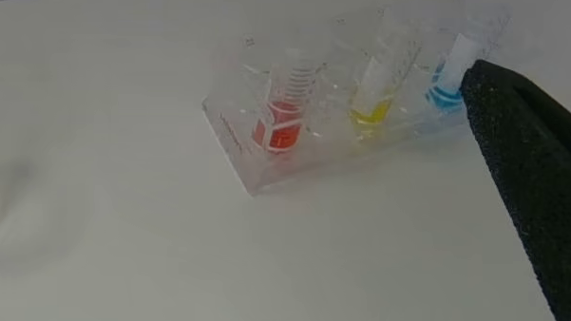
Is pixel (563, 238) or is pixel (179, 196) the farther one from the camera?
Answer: pixel (179, 196)
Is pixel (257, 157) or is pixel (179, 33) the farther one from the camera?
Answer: pixel (179, 33)
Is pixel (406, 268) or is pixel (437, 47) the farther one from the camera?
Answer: pixel (437, 47)
